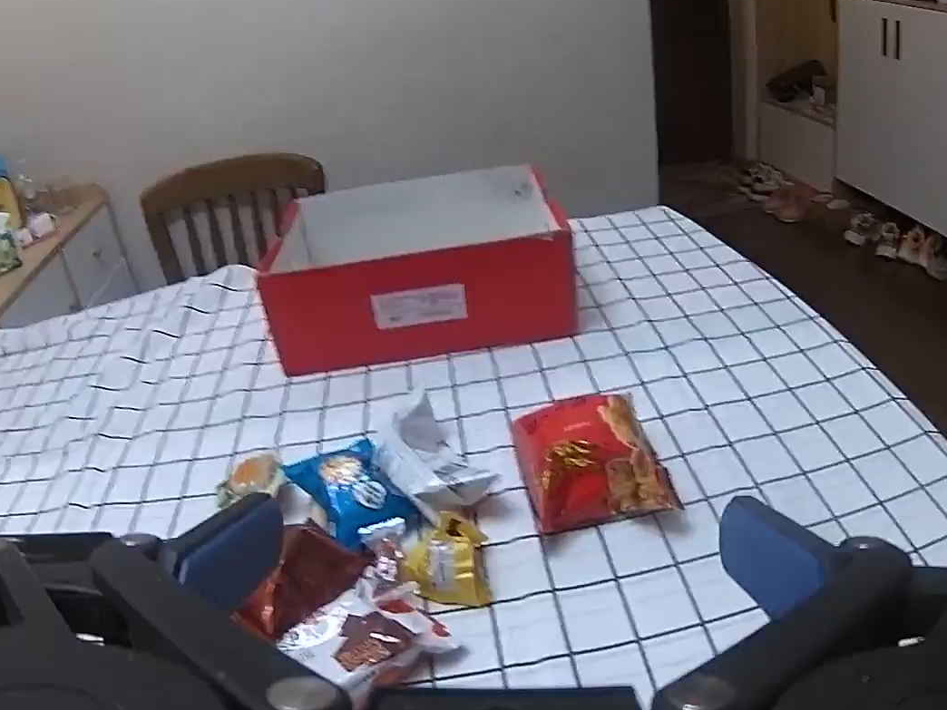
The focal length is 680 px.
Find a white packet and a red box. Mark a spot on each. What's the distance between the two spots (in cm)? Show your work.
White packet: pixel (415, 455), depth: about 43.5 cm
Red box: pixel (445, 263), depth: about 56.8 cm
Difference across the image: about 14.1 cm
Depth difference = 56.8 - 43.5 = 13.3 cm
Straight-line distance = sqrt(difference across the image^2 + depth difference^2) = sqrt(14.1^2 + 13.3^2) = 19.4 cm
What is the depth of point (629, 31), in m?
1.404
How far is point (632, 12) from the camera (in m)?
1.380
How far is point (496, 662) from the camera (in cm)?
34.1
